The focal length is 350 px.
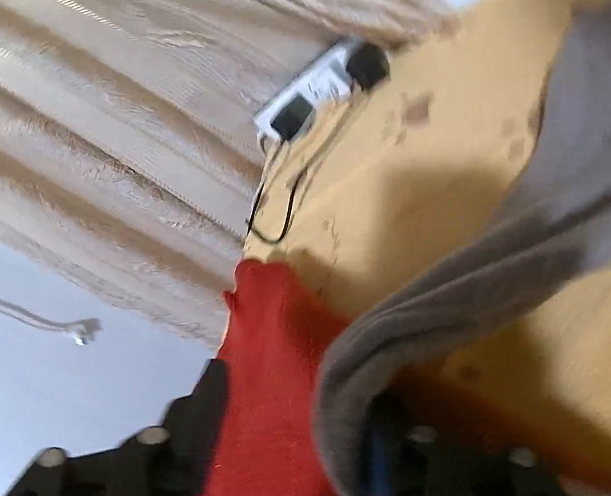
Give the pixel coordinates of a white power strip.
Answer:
(319,89)

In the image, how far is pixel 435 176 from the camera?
0.775 feet

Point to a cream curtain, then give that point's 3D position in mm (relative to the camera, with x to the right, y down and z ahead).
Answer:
(63, 60), at (-348, -288, 371)

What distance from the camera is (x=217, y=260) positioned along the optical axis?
2.332ft

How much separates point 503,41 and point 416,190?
18.1 cm

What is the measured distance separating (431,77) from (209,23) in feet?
0.981

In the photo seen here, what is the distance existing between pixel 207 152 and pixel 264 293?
1.213 feet

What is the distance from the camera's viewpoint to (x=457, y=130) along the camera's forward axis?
24.1 cm

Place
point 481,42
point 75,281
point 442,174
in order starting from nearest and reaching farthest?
point 442,174
point 481,42
point 75,281

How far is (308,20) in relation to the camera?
0.379 meters

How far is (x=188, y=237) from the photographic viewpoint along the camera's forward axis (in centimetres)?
65.7

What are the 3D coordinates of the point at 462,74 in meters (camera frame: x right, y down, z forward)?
(0.143, -0.159, 0.268)

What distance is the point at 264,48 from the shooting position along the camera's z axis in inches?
16.84

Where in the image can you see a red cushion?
(280, 462)

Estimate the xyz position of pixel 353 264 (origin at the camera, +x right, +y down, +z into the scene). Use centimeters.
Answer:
(3.6, 1.2, 25.7)

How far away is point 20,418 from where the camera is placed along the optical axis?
0.524 metres

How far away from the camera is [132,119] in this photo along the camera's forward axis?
45.5 centimetres

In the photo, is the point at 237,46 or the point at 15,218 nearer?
the point at 237,46

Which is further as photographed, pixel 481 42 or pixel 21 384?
pixel 21 384

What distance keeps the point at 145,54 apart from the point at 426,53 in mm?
399
